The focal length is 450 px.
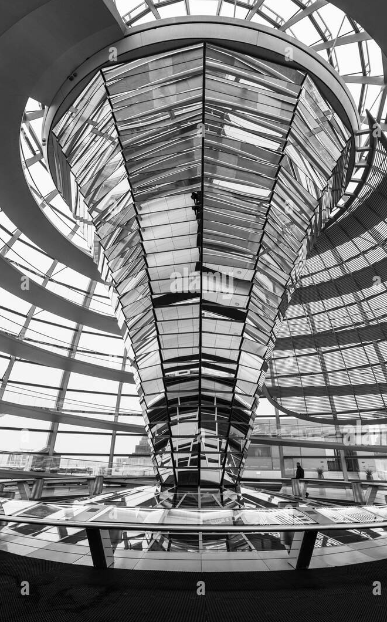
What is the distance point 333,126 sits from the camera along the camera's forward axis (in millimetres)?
12540

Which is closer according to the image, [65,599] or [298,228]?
[65,599]

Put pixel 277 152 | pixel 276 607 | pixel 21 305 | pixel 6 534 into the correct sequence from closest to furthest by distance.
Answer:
pixel 276 607, pixel 6 534, pixel 277 152, pixel 21 305

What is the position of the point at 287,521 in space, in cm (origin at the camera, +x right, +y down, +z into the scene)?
(136, 305, 653)

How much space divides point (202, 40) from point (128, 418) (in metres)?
24.7

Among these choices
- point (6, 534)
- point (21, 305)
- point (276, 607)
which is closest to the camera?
point (276, 607)

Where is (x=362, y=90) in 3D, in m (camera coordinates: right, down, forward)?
(5.61, -7.29, 14.90)

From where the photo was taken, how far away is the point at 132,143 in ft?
38.5

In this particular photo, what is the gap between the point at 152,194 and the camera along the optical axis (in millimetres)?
12296

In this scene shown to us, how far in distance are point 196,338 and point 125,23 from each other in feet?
28.6

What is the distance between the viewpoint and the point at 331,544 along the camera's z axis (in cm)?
834

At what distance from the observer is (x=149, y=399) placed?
13.7 metres

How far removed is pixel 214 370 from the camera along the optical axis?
42.5ft

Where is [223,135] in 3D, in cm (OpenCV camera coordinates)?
(76, -449, 1161)

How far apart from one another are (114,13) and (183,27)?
1623 millimetres

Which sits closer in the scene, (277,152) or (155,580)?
(155,580)

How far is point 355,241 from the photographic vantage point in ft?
76.6

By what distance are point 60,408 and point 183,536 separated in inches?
800

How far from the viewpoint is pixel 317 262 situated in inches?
1060

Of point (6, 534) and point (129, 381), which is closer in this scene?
point (6, 534)

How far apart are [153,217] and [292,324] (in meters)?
21.4

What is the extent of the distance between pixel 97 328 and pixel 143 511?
23.7 meters

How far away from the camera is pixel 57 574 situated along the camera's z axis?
6580mm
